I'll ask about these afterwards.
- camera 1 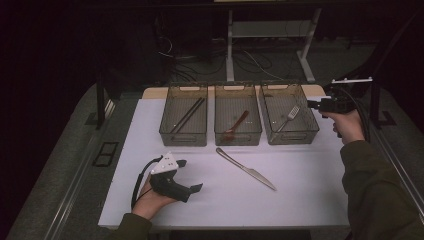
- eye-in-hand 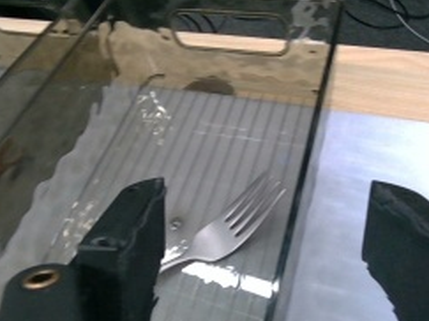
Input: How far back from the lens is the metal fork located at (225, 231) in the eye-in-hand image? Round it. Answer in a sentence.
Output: The distance between the lens and the metal fork located at (225, 231) in the eye-in-hand image is 22 centimetres.
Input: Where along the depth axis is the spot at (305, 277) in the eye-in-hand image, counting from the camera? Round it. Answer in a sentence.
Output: The spot at (305, 277) in the eye-in-hand image appears at a camera distance of 20 centimetres.
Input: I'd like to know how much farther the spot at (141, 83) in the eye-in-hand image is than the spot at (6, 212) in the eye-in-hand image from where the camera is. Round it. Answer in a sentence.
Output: From the camera, the spot at (141, 83) in the eye-in-hand image is more distant than the spot at (6, 212) in the eye-in-hand image by 11 centimetres.
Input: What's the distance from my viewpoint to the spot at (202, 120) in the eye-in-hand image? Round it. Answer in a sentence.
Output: The depth of the spot at (202, 120) in the eye-in-hand image is 28 centimetres.
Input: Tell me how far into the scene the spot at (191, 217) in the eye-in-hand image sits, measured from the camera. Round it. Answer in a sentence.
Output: From the lens, the spot at (191, 217) in the eye-in-hand image is about 24 centimetres away.
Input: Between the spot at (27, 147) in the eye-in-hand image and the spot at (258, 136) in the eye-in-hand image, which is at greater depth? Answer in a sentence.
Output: From the camera's viewpoint, the farther of the spot at (27, 147) in the eye-in-hand image and the spot at (258, 136) in the eye-in-hand image is the spot at (258, 136) in the eye-in-hand image.
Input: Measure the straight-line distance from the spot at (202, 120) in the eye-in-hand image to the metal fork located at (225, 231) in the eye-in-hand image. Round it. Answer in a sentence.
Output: The spot at (202, 120) in the eye-in-hand image and the metal fork located at (225, 231) in the eye-in-hand image are 10 centimetres apart.
